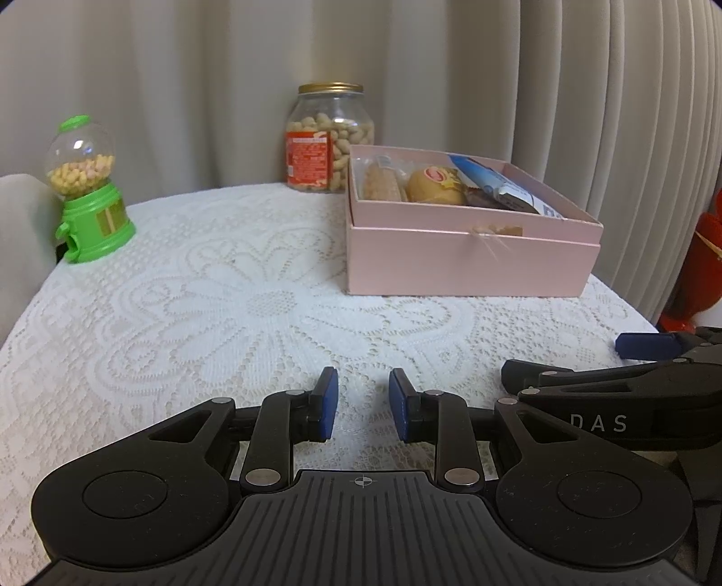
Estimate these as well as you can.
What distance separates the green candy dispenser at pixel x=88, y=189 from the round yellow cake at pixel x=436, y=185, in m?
Approximately 0.338 m.
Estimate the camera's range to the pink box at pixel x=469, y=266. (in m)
Approximately 0.220 m.
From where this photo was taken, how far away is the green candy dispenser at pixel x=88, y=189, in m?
Approximately 0.239 m.
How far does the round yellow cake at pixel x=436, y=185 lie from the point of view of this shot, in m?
Approximately 0.289 m.
